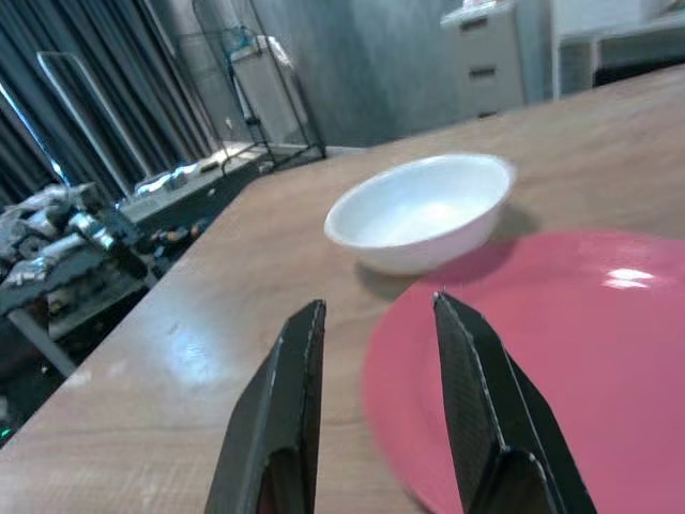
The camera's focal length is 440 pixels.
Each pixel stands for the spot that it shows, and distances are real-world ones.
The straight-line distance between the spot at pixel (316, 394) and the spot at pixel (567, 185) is 14.2in.
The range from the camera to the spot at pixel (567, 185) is 14.6in.
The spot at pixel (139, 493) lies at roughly 9.7in from the camera.
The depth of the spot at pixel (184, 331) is 15.4in.
